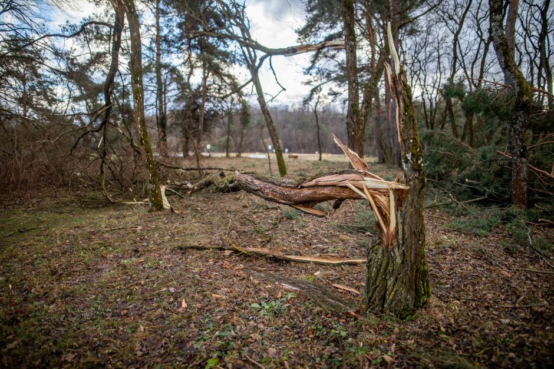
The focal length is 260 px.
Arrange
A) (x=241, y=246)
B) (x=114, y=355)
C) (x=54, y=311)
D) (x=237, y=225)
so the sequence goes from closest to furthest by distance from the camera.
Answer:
(x=114, y=355) < (x=54, y=311) < (x=241, y=246) < (x=237, y=225)

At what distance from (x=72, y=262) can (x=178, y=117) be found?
12432 mm

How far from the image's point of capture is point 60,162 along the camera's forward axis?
8.09 m

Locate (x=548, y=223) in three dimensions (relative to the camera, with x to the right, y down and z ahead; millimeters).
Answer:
(4867, 696, 4652)

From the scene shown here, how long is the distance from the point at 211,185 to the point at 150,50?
14.6 feet

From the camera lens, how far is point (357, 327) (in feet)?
8.55

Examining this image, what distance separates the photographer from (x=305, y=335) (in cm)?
257

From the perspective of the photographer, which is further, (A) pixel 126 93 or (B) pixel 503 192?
(A) pixel 126 93

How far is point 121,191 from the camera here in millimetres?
8266

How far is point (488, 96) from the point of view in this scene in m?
5.75

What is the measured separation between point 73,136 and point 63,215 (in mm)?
3885

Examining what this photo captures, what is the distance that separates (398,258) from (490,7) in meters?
5.99

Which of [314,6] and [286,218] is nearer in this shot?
[286,218]

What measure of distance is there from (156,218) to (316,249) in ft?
12.6

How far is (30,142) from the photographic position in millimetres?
7371

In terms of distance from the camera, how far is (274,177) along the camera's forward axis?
187 inches

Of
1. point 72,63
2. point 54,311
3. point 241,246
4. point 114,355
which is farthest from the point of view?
point 72,63

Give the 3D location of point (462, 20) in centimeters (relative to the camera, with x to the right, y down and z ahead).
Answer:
(741, -655, 1039)

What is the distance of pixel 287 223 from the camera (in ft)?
19.3

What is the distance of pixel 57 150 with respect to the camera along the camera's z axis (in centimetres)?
798

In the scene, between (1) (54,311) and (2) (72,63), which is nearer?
(1) (54,311)

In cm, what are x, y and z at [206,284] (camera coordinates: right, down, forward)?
(-95, 135, 349)

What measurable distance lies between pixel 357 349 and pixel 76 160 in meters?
9.64
